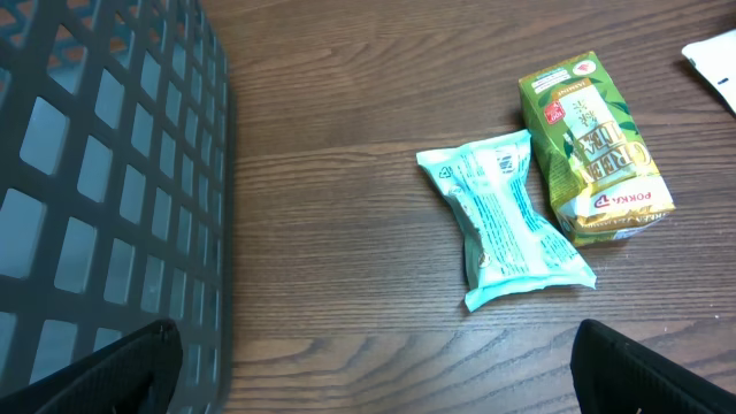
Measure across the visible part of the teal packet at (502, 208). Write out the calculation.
Physical span ~ 11.5 cm
Edge pixels: (479, 140), (530, 289)
Span in the image = sqrt((530 - 479)**2 + (289 - 140)**2) = 157 px
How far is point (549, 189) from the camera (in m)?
0.269
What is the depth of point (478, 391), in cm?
24.4
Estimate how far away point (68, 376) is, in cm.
6.4
